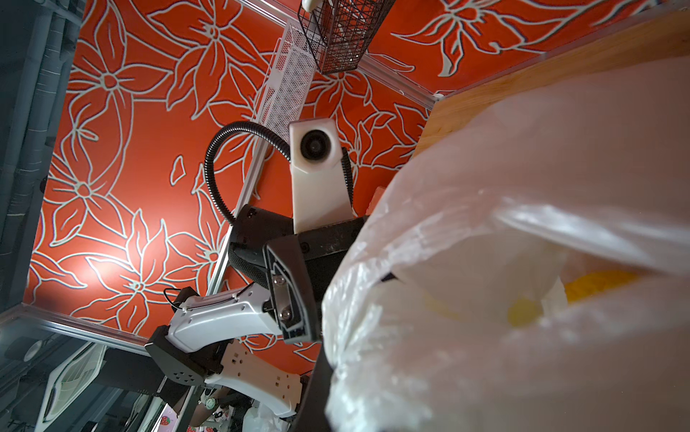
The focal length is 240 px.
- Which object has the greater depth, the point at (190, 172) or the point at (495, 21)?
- The point at (190, 172).
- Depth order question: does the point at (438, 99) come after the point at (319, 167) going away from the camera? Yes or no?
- Yes.
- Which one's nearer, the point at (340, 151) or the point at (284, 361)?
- The point at (340, 151).
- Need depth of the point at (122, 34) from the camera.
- 0.618 m.
